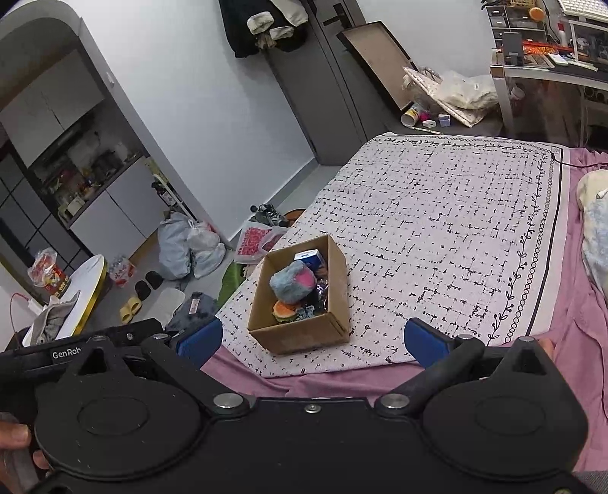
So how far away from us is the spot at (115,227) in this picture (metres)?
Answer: 2.10 m
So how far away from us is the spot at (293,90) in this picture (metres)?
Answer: 1.64 m
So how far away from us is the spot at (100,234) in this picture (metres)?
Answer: 2.01 m
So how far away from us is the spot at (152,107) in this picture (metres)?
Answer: 1.15 m
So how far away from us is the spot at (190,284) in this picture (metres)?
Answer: 1.64 m
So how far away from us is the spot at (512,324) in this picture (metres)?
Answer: 0.35 m
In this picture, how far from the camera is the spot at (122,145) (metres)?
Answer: 2.15 m
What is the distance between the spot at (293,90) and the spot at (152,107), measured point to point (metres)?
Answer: 0.91 m
